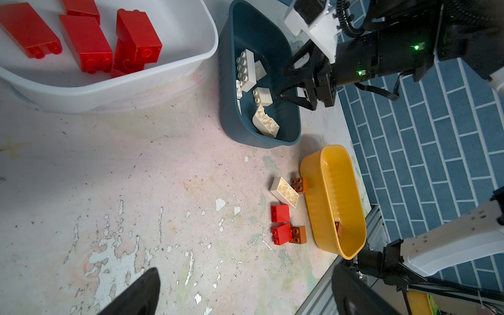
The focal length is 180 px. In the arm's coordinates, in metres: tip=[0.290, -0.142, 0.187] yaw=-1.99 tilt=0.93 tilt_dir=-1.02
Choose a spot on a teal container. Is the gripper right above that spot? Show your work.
Teal container: at (249, 32)
Spot straight below the gripper: (160, 244)
Error right in the image ≈ 0.120 m
Error up in the image ≈ 0.384 m
Image right, in the arm's axes = (cos(yaw), sin(yaw)) = (cos(-1.99), sin(-1.99)) = (-0.407, -0.913)
Image up, in the arm's axes = (-sin(yaw), cos(yaw)) = (0.913, -0.407)
Move = error right × image right + error up × image up = 0.120 × (-0.407, -0.913) + 0.384 × (0.913, -0.407) = (0.302, -0.266) m
Goal = tip + move = (0.290, -0.142) + (0.302, -0.266) = (0.592, -0.408) m
Length of the move = √(0.302² + (-0.266)²) = 0.402 m
Lined up (within 0.02 m)? 0.402 ≥ 0.02, so no
